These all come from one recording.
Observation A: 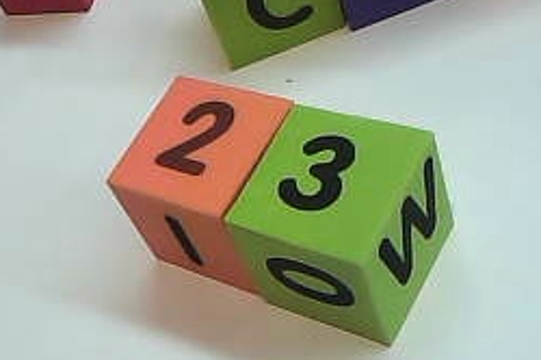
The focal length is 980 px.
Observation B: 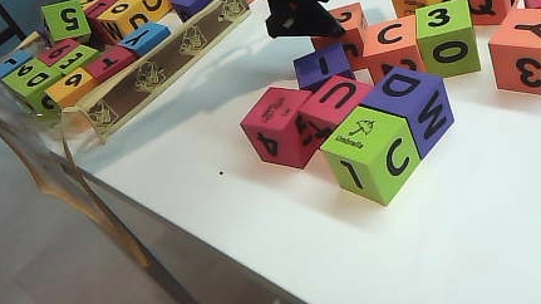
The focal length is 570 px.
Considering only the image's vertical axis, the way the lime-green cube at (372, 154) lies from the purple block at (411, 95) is down.
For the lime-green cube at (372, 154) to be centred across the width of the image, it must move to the left.
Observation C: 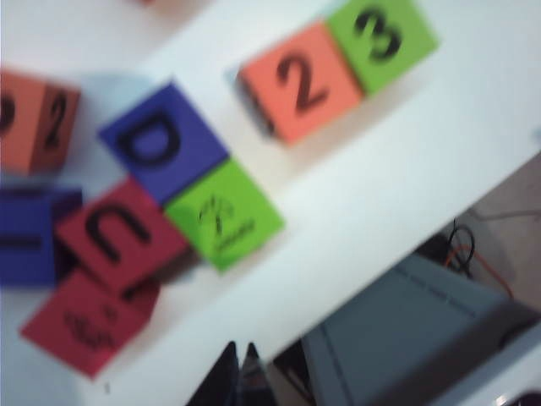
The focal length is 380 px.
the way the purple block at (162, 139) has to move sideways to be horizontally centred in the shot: right.
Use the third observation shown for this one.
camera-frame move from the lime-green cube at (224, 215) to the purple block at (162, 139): 3.0 centimetres to the left, 4.0 centimetres up and 1.4 centimetres back
